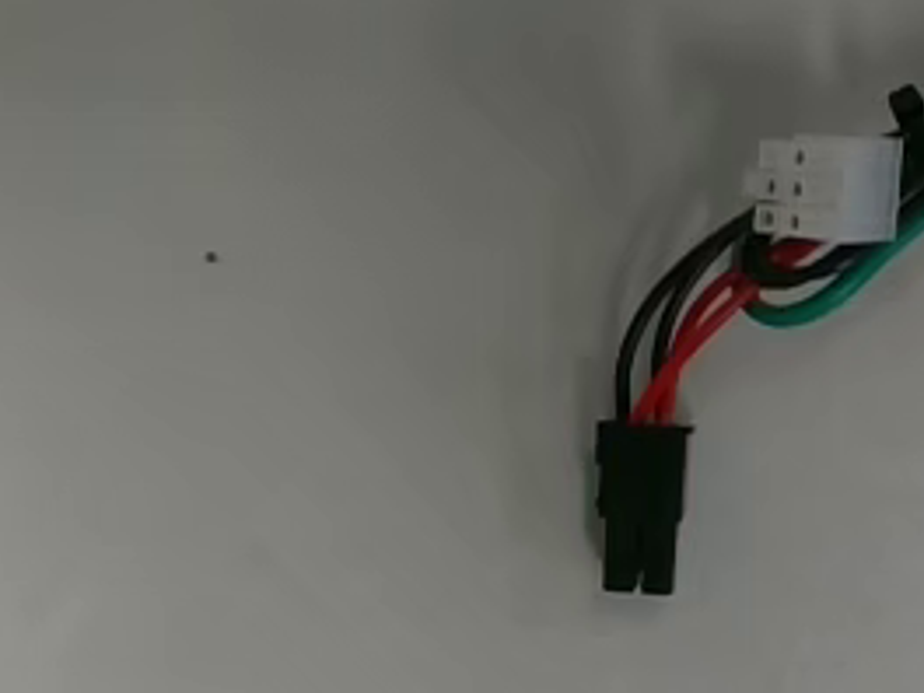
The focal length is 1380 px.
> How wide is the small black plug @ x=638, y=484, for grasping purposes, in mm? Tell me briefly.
That'd be about 13 mm.
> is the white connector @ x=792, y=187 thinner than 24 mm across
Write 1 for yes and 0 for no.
1
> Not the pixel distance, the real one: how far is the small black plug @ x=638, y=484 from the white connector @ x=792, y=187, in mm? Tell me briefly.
It comes to 53 mm.
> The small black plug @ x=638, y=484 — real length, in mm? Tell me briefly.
Around 25 mm long.
